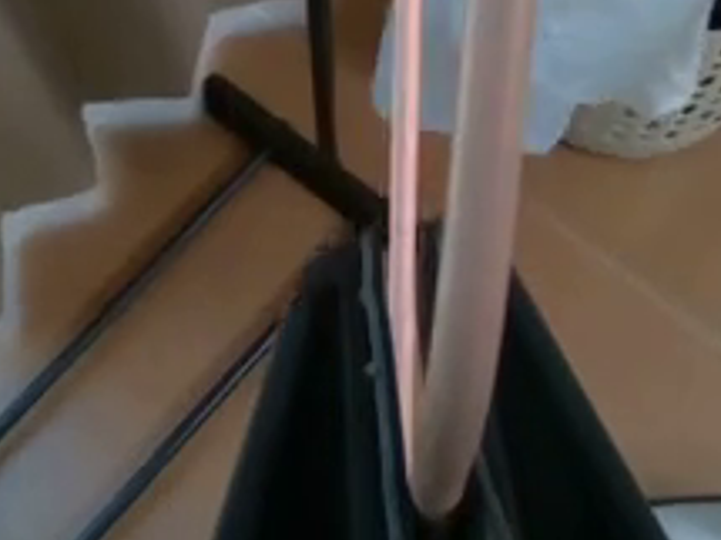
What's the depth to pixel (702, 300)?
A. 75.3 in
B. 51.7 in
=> B.
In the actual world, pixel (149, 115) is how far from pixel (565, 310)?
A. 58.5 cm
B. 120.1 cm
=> A.
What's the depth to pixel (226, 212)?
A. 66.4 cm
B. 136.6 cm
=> B.
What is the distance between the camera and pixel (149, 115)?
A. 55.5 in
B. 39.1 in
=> A.
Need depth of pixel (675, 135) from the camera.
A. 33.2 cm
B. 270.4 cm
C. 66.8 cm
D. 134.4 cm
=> D.
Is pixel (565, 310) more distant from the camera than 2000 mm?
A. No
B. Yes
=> A.
